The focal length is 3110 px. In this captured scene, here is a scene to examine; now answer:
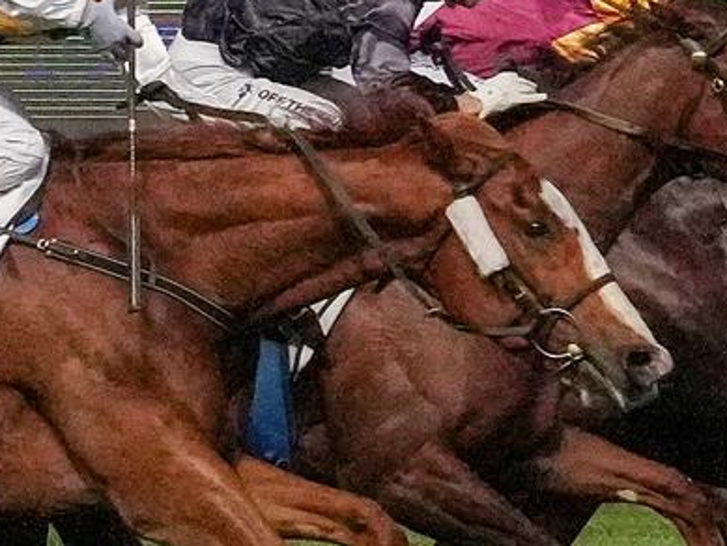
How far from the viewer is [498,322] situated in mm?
6043

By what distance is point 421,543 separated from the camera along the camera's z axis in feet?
38.9

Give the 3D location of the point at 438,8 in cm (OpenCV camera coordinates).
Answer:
(19, -69, 814)

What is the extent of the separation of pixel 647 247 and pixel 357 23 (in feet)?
3.30

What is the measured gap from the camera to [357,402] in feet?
22.6

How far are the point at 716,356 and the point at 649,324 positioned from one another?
0.60 ft

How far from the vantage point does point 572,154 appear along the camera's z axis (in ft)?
23.5

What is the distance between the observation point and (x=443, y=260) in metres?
6.08

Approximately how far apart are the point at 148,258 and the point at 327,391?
90 centimetres

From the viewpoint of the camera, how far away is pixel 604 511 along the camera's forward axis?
43.7 feet

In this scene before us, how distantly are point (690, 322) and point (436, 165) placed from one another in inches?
69.8

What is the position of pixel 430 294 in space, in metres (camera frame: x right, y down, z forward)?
(0.13, 0.04, 6.13)

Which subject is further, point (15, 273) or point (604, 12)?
point (604, 12)

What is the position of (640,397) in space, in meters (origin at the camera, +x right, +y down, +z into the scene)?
(0.52, 0.24, 5.96)

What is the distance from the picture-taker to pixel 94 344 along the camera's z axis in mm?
6034

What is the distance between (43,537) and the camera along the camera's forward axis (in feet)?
23.5

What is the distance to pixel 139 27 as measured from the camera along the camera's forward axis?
656 centimetres

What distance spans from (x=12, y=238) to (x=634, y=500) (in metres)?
1.83

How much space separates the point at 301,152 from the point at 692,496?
1.56m

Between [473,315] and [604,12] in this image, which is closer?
[473,315]
